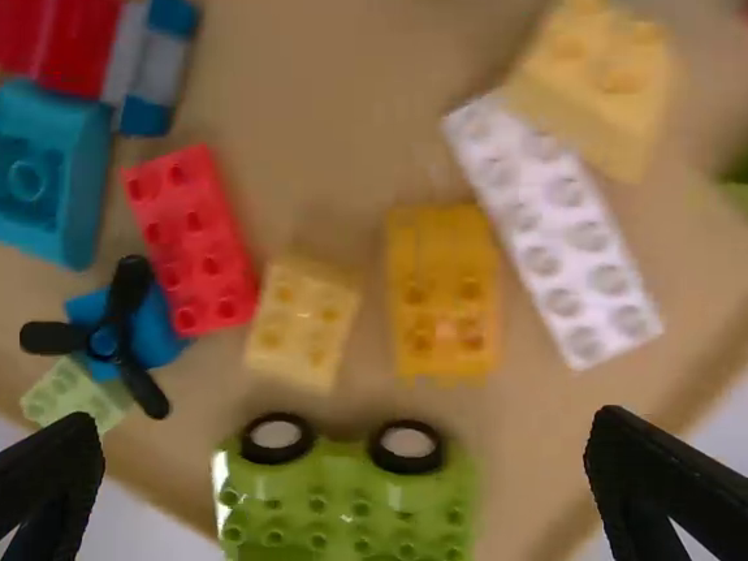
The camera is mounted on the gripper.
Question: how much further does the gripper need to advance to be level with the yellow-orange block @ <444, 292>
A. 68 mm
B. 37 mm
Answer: A

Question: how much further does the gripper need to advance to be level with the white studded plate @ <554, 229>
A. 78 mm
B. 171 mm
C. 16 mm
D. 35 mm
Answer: A

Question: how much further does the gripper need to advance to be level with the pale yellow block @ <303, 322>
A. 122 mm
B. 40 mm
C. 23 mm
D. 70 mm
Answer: D

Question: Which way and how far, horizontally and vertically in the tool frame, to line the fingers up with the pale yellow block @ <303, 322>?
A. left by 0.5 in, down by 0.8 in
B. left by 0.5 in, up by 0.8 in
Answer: A

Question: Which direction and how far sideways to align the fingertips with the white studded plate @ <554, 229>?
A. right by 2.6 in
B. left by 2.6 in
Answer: A

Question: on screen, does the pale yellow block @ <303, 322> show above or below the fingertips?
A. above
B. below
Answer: A

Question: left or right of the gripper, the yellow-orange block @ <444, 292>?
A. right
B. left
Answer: A

